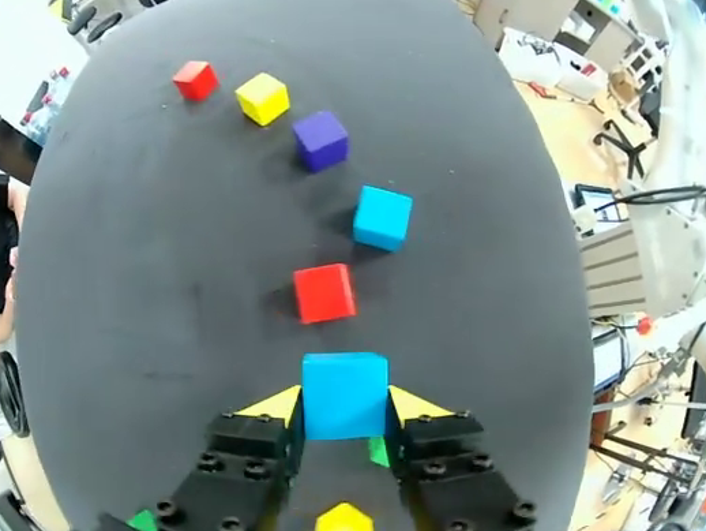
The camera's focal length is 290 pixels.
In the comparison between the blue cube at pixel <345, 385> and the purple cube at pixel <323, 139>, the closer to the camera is the blue cube.
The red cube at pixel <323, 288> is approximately 1.3 inches in width.
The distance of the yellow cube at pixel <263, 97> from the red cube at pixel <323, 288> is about 6.2 inches.
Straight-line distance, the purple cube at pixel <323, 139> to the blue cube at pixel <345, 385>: 6.2 inches.
